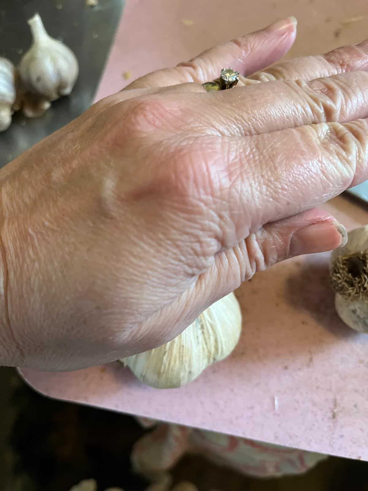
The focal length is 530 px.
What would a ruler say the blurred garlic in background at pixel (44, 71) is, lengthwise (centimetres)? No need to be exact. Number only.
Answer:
6
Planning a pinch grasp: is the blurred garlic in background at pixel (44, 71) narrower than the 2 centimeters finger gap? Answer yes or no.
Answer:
no
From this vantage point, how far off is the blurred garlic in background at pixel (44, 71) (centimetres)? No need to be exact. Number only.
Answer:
29
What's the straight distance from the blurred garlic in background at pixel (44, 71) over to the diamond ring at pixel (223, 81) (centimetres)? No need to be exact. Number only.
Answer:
13
